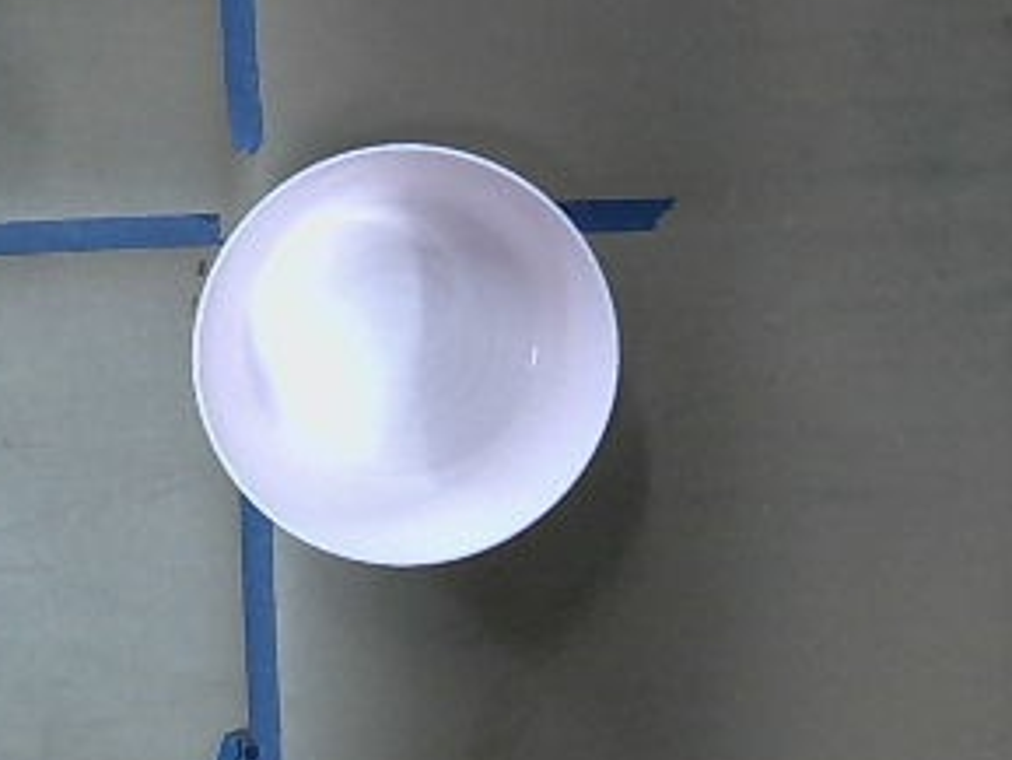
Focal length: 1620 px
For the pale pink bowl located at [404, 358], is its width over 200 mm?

No

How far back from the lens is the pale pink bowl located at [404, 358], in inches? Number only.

19.5

